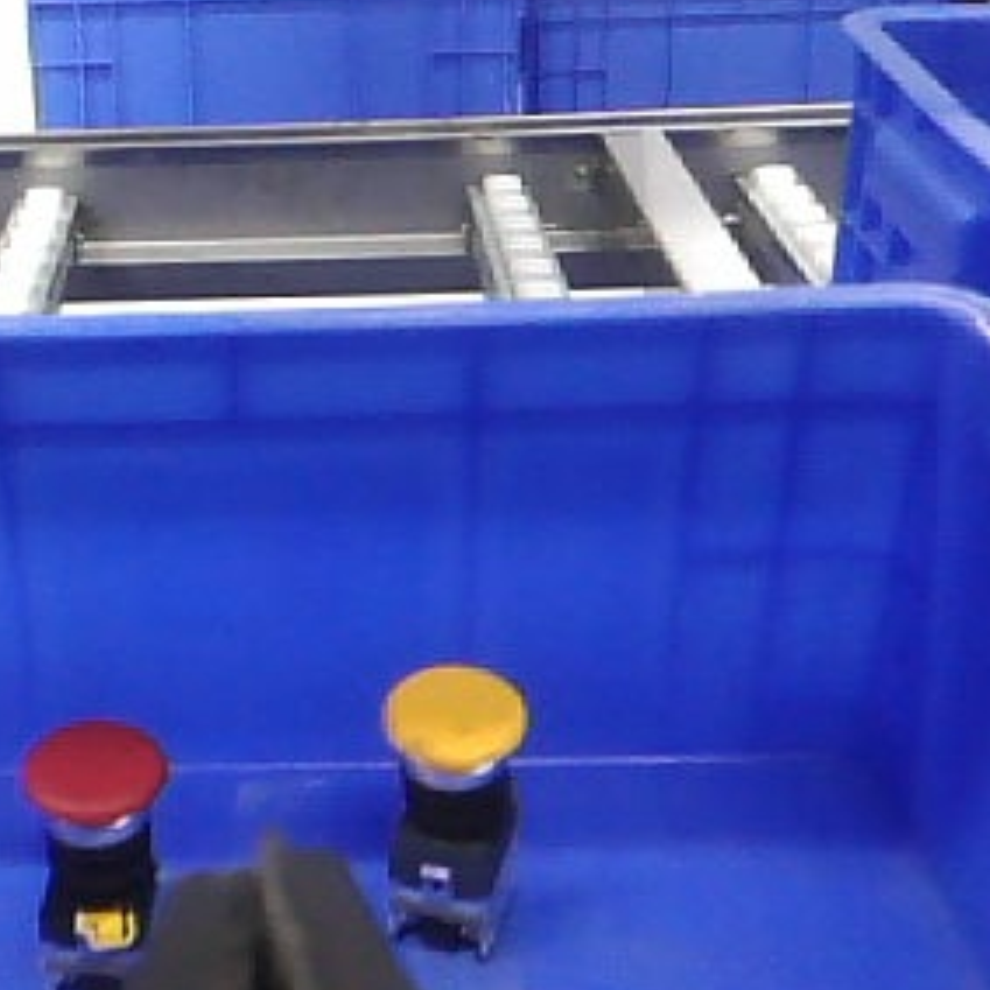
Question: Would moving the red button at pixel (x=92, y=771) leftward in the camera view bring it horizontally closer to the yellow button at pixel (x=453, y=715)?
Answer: No

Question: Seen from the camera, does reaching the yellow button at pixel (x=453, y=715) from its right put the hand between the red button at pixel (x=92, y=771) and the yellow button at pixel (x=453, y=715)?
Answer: No

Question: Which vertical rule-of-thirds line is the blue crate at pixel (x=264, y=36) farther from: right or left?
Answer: Right

